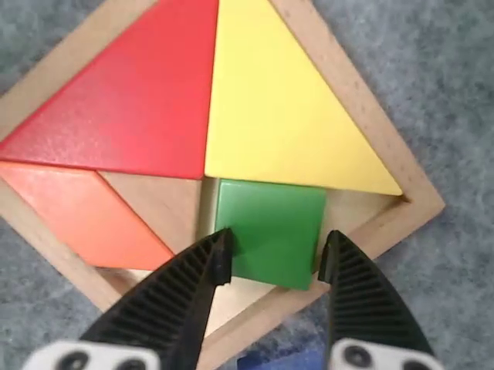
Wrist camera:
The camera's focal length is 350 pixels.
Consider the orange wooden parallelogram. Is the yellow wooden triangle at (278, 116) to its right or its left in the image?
right
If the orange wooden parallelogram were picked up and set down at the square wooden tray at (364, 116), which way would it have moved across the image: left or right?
right
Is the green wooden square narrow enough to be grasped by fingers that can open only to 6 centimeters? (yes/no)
yes
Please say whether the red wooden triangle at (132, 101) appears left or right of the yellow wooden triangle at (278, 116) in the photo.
left
